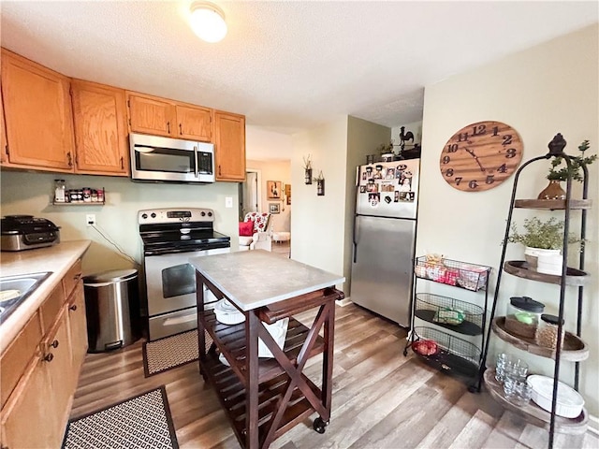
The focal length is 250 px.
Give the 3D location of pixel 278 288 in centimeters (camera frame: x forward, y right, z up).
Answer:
(121, -10, -30)

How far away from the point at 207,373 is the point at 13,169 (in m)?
2.15

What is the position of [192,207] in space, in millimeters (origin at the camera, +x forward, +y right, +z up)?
(3002, -1268, 205)

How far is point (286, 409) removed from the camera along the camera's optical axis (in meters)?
1.44

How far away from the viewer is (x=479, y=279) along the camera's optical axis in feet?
6.02

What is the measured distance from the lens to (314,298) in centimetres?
130

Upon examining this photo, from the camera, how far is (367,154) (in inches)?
129

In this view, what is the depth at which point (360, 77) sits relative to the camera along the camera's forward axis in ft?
6.75

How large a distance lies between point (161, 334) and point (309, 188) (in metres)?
2.47

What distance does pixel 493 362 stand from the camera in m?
1.94

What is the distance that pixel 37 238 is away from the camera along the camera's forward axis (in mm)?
1919

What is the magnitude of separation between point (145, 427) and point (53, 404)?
50 cm

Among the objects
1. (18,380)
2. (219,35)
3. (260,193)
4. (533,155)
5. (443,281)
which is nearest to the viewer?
(18,380)

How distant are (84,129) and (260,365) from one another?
2405 millimetres

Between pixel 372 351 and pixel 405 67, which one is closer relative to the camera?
pixel 405 67

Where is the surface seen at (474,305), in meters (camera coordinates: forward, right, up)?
(2.05, 1.41, -0.65)

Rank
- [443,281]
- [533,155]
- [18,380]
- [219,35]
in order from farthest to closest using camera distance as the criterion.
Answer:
[443,281] → [533,155] → [219,35] → [18,380]

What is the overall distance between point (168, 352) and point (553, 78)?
11.4 ft

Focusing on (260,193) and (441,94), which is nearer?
(441,94)

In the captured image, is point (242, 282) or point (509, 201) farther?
point (509, 201)

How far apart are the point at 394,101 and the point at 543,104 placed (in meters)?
1.21

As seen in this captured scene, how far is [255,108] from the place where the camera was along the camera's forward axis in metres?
2.79

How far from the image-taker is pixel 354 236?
306cm
